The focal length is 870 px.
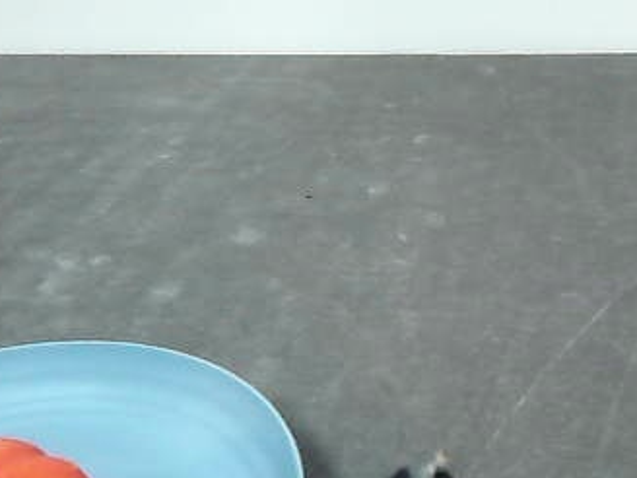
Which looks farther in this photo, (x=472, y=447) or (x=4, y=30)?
(x=4, y=30)

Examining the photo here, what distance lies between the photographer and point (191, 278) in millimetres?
443

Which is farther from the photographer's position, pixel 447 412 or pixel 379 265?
pixel 379 265

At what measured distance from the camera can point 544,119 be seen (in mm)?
598

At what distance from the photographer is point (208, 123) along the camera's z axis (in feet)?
2.096

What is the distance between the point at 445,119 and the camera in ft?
2.010

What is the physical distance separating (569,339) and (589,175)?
0.174 meters

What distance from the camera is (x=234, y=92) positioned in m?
0.699

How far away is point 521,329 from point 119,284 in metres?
0.198

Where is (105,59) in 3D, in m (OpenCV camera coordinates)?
(-0.181, -0.153, 0.803)

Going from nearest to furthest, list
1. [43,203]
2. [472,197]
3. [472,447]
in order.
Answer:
[472,447], [472,197], [43,203]

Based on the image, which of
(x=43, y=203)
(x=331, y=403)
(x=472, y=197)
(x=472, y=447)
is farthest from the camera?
(x=43, y=203)

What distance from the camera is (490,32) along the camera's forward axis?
29.21 inches

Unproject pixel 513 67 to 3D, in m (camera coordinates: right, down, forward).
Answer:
(0.157, -0.139, 0.709)

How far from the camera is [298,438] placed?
0.327 meters

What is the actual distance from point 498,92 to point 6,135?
349mm

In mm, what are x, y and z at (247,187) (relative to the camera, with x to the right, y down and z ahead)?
(-42, -30, 536)

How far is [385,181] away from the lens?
1.734ft

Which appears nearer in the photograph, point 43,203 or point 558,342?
point 558,342

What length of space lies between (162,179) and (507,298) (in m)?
0.248

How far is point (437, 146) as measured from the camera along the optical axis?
0.569 meters

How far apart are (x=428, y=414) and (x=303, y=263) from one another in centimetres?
13.7

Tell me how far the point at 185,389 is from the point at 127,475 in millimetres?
37
